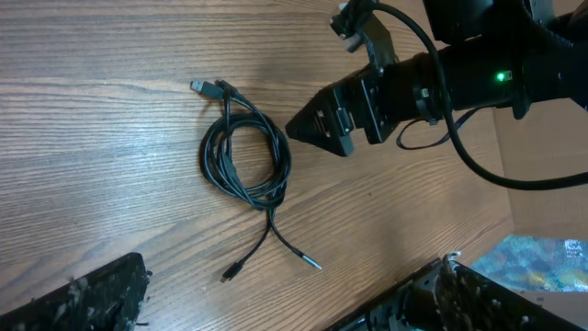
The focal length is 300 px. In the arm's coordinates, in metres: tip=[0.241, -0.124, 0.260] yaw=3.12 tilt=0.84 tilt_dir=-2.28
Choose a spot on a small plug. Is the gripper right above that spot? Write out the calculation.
Small plug: pixel (235, 268)
Where the gripper would land: (146, 228)
Offset right in the picture ≈ 0.103 m
Offset up in the picture ≈ -0.049 m
Picture right, in the arm's axes = (cos(yaw), sin(yaw)) = (cos(3.12), sin(3.12)) = (-1.000, 0.022)
Picture up, in the arm's axes = (-sin(yaw), cos(yaw)) = (-0.022, -1.000)
Move = offset right × picture right + offset up × picture up = 0.103 × (-1.000, 0.022) + (-0.049) × (-0.022, -1.000) = (-0.102, 0.051) m
Target = tip + move = (0.241, -0.124) + (-0.102, 0.051) = (0.139, -0.073) m
Length of the move = √((-0.102)² + 0.051²) = 0.114 m
Lined up (within 0.02 m)? 0.114 ≥ 0.02, so no
